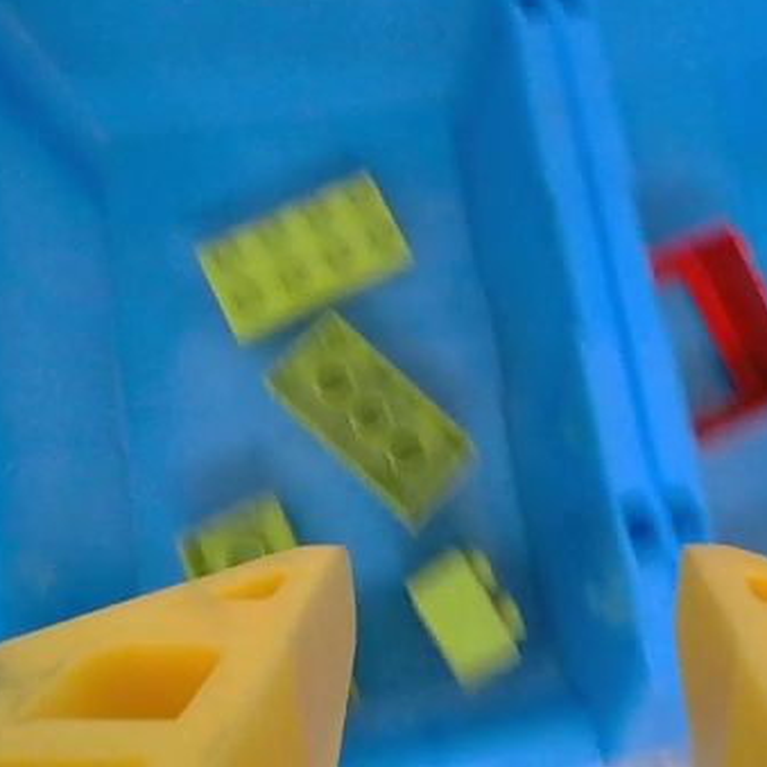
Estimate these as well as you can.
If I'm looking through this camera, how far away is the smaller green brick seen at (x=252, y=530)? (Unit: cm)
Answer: Depth: 26.9 cm.
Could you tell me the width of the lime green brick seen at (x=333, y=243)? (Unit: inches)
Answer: Maybe 1.4 in.
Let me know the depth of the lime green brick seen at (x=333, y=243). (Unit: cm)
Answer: Its depth is about 29.8 cm.
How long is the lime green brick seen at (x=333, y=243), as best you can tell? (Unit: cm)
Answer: 6.3 cm or so.
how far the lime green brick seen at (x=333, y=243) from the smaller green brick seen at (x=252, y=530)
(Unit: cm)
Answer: About 9.5 cm, straight-line.
